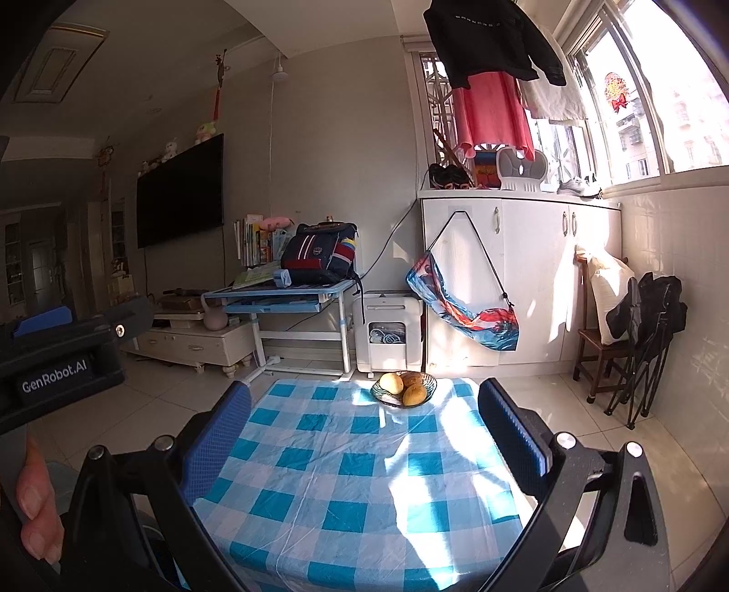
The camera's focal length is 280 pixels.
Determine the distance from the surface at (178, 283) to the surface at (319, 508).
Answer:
Around 2.34 m, point to point.
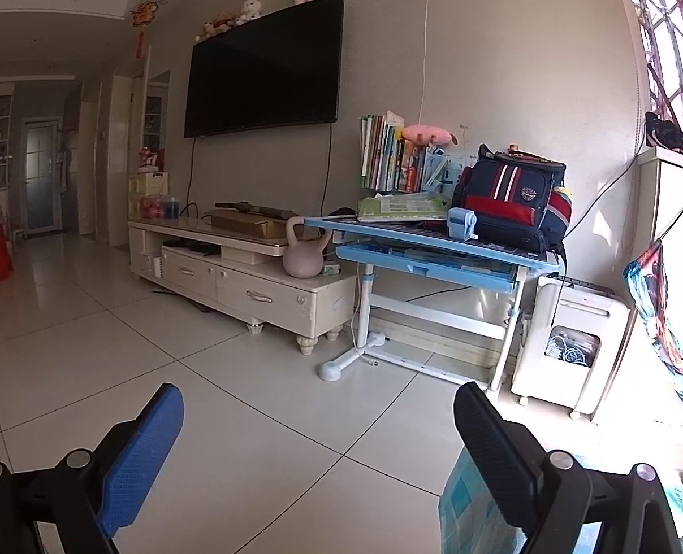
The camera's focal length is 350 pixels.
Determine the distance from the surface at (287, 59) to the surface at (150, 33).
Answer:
Around 2.00 m, point to point.
